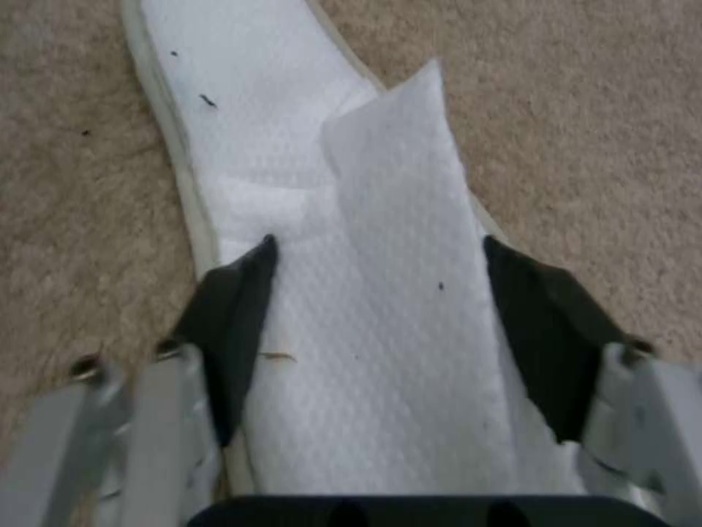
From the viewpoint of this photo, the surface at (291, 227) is 14 cm away.
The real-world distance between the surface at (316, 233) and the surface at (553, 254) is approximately 11 cm.
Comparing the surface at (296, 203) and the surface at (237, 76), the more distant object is the surface at (237, 76).
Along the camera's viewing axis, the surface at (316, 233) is 14 cm out.
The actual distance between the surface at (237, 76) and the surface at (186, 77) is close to 2 cm.
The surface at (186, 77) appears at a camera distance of 16 cm.
